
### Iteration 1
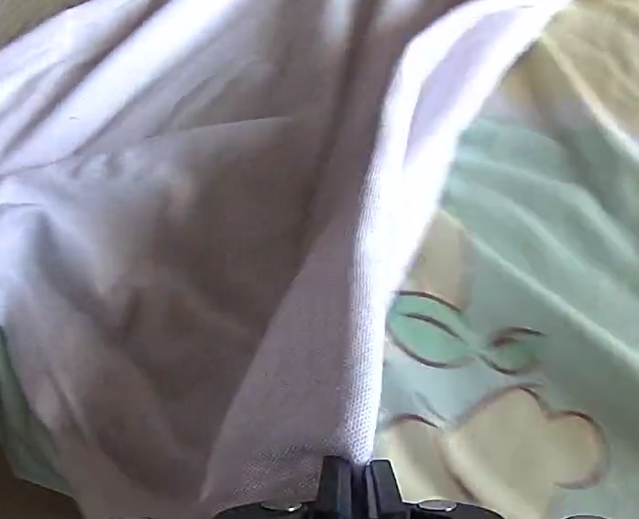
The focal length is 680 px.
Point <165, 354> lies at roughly 25.0 cm from the camera.
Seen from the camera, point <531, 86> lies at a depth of 30.5 cm.
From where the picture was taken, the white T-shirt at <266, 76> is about 34.5 cm away.

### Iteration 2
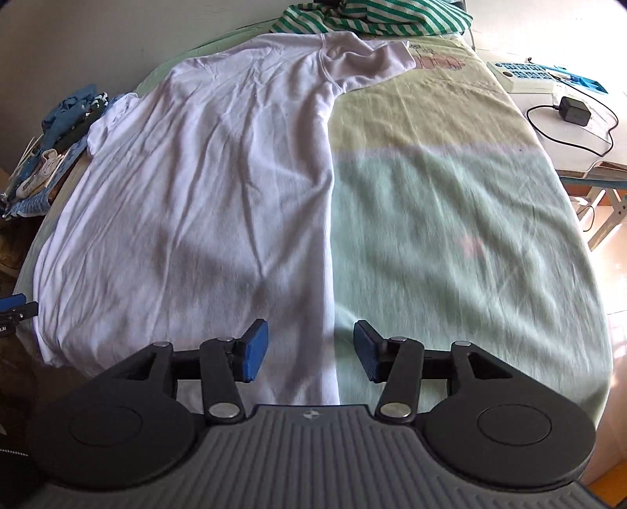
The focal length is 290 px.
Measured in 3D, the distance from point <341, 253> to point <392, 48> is 32.2 cm.
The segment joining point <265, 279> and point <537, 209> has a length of 21.4 cm.
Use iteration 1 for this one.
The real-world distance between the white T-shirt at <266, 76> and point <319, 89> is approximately 3.7 cm.

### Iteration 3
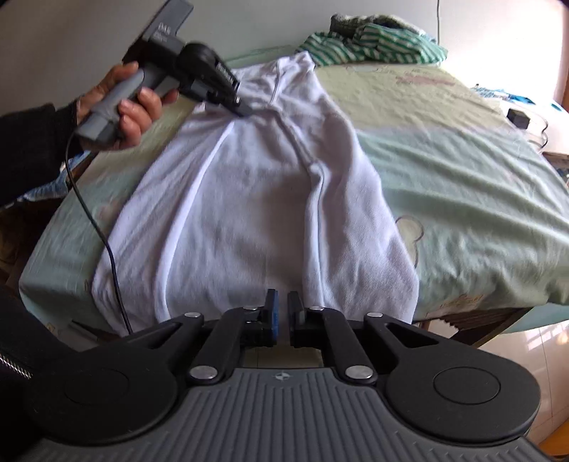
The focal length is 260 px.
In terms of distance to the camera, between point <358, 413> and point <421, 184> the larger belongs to point <421, 184>.
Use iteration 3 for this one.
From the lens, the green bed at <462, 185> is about 21.7 cm away.
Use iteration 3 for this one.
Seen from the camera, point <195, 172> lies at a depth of 27.9 cm.
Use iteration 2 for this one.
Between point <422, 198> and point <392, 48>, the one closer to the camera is point <422, 198>.
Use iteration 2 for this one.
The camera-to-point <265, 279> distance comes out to 19.7 cm.
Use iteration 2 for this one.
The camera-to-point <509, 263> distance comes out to 16.3 cm.
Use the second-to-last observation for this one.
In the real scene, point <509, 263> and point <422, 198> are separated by 8.0 cm, point to point.
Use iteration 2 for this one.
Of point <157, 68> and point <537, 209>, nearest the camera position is point <537, 209>.
